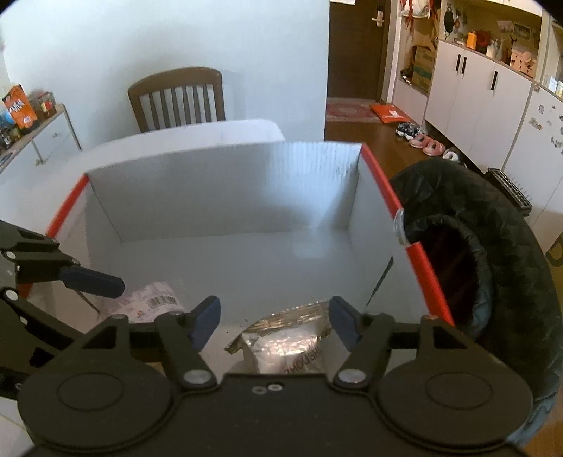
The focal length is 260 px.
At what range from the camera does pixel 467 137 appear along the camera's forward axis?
4.765 ft

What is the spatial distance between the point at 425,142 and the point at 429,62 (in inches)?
30.95

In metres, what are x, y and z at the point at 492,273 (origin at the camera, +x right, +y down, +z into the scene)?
(0.276, 0.044, 0.248)

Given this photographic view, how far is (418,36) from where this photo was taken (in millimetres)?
1732

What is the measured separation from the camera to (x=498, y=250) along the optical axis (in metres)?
0.25

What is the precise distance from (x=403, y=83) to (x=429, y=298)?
2859 millimetres

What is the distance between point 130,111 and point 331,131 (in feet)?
5.34

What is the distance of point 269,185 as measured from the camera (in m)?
0.24

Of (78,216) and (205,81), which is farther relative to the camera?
(205,81)

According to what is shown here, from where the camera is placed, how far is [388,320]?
8.5cm

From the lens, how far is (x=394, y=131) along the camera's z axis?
2130mm

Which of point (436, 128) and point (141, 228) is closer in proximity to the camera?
point (141, 228)

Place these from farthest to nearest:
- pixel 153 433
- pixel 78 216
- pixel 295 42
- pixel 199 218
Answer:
pixel 295 42
pixel 199 218
pixel 78 216
pixel 153 433

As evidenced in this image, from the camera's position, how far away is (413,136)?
1950mm

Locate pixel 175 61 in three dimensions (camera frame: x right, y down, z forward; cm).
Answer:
(-43.4, -76.6, 87.0)

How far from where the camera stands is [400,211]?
0.515 ft

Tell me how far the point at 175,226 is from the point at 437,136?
2400 millimetres

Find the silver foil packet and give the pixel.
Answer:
(285, 348)
